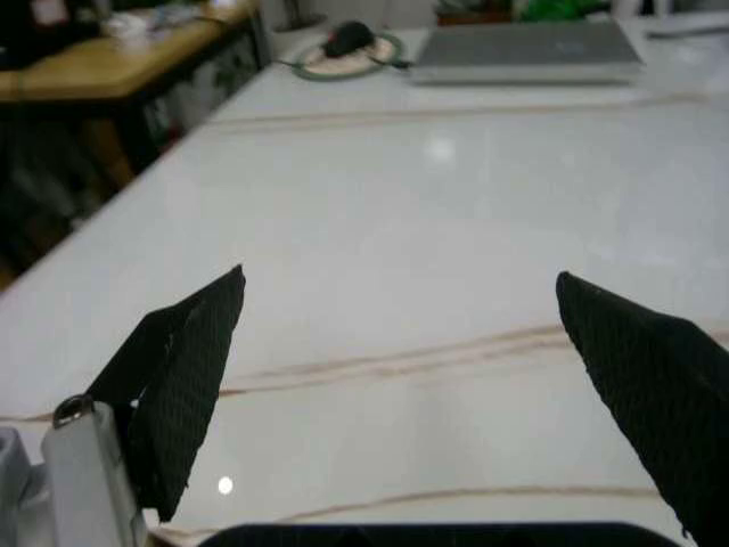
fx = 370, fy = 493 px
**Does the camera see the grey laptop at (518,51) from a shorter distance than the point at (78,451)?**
No.

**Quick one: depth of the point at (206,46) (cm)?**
122.0 cm.

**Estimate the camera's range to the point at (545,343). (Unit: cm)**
25.2 cm.

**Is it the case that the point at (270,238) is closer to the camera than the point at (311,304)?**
No.

